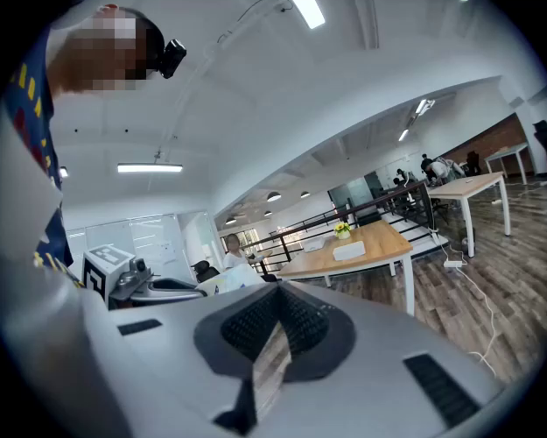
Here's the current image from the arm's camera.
What's the distance to the point at (191, 172) from the camera position?
(a) 5.9 m (b) 3.4 m
Answer:
b
how far is the point at (172, 183) from the point at (191, 172) in real life
(a) 0.1 m (b) 0.3 m (c) 0.6 m (d) 0.2 m
Answer:
c
Identify whichever of the point at (185, 224) and the point at (378, 154) lies farther from the camera.
(a) the point at (185, 224) (b) the point at (378, 154)
Answer:
b
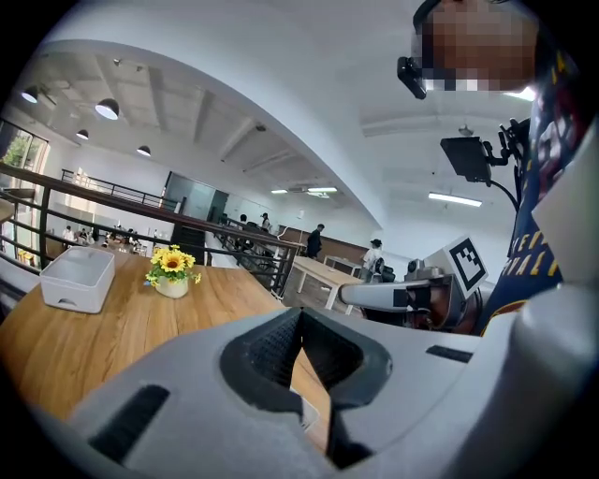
What's the distance to the point at (248, 176) from the camera position?
(a) 1.5 m (b) 3.7 m (c) 5.7 m (d) 2.4 m
Answer:
c
how far is the point at (270, 118) from the point at (409, 303) in real life
(a) 3.4 m (b) 1.7 m
Answer:
b
Identify whichever of the point at (419, 157) and the point at (324, 115) lies farther from the camera.
(a) the point at (419, 157) (b) the point at (324, 115)
Answer:
a
